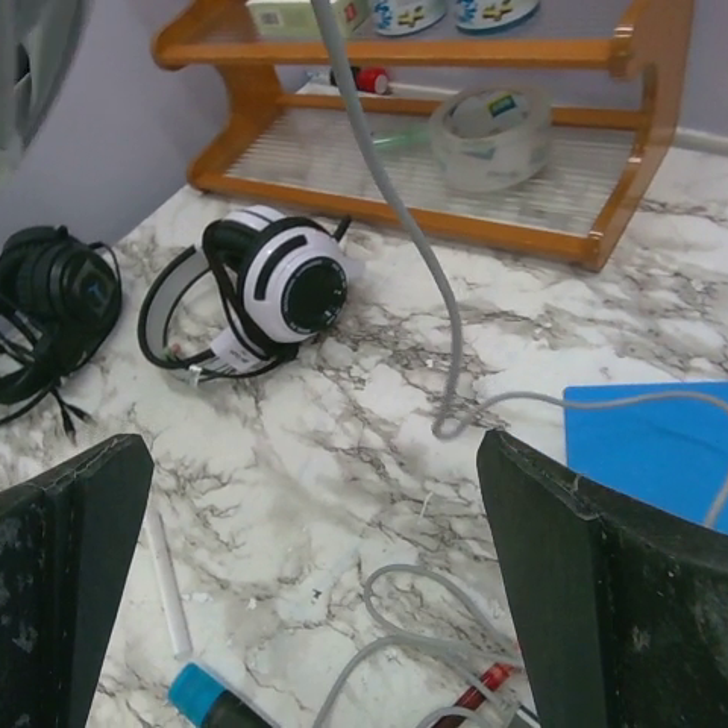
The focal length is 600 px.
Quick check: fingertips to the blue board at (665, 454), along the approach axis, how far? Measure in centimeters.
11.4
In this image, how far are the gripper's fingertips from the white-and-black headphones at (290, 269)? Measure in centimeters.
32.7
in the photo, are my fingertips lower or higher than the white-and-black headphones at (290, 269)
lower
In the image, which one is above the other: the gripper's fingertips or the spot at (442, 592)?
the gripper's fingertips
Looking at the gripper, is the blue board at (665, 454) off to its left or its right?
right
